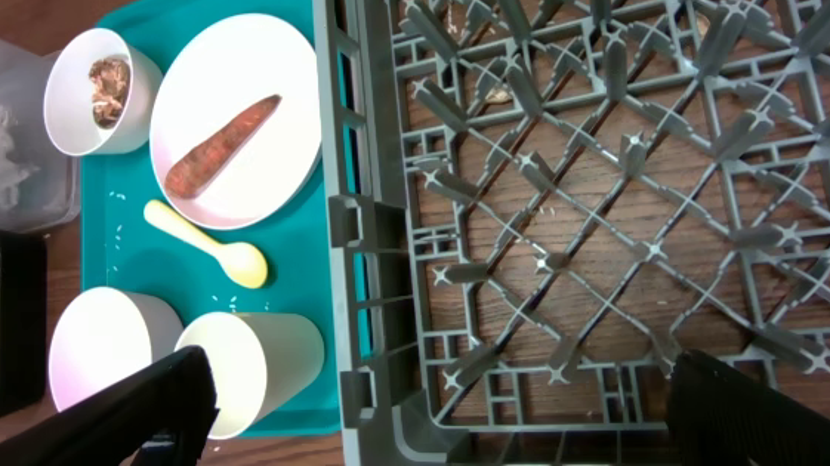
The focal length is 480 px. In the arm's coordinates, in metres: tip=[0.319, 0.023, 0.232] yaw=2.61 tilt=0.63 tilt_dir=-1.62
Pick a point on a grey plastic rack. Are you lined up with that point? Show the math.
Grey plastic rack: at (734, 19)
Where the gripper would land if lowered straight down: (555, 292)
Gap right in the image ≈ 0.093 m
Gap up in the image ≈ 0.134 m
Image right, in the arm's axes = (cos(yaw), sin(yaw)) = (cos(2.61), sin(2.61)) = (-0.862, 0.507)
Image up, in the arm's axes = (-sin(yaw), cos(yaw)) = (-0.507, -0.862)
Move = gap right × image right + gap up × image up = 0.093 × (-0.862, 0.507) + 0.134 × (-0.507, -0.862) = (-0.148, -0.068) m
Goal = tip + move = (0.319, 0.023) + (-0.148, -0.068) = (0.171, -0.045) m
Length of the move = √((-0.148)² + (-0.068)²) = 0.163 m
Lined up (within 0.02 m)? 0.163 ≥ 0.02, so no
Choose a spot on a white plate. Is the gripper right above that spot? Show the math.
White plate: at (244, 61)
Where the gripper would land if lowered straight down: (555, 292)
Gap right in the image ≈ -0.262 m
Gap up in the image ≈ 0.191 m
Image right, in the arm's axes = (cos(yaw), sin(yaw)) = (cos(2.61), sin(2.61)) = (-0.862, 0.507)
Image up, in the arm's axes = (-sin(yaw), cos(yaw)) = (-0.507, -0.862)
Move = gap right × image right + gap up × image up = -0.262 × (-0.862, 0.507) + 0.191 × (-0.507, -0.862) = (0.129, -0.297) m
Goal = tip + move = (0.319, 0.023) + (0.129, -0.297) = (0.448, -0.274) m
Length of the move = √(0.129² + (-0.297)²) = 0.324 m
Lined up (within 0.02 m)? 0.324 ≥ 0.02, so no
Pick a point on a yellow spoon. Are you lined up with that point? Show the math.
Yellow spoon: at (238, 256)
Where the gripper would land if lowered straight down: (555, 292)
Gap right in the image ≈ -0.252 m
Gap up in the image ≈ 0.021 m
Image right, in the arm's axes = (cos(yaw), sin(yaw)) = (cos(2.61), sin(2.61)) = (-0.862, 0.507)
Image up, in the arm's axes = (-sin(yaw), cos(yaw)) = (-0.507, -0.862)
Move = gap right × image right + gap up × image up = -0.252 × (-0.862, 0.507) + 0.021 × (-0.507, -0.862) = (0.207, -0.146) m
Goal = tip + move = (0.319, 0.023) + (0.207, -0.146) = (0.526, -0.123) m
Length of the move = √(0.207² + (-0.146)²) = 0.253 m
Lined up (within 0.02 m)? 0.253 ≥ 0.02, so no
